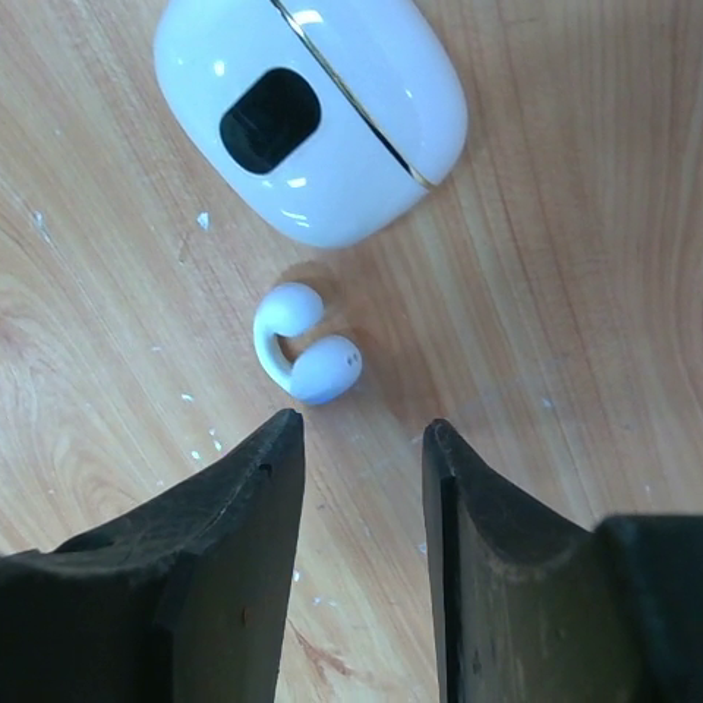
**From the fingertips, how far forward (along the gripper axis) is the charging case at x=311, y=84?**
15 millimetres

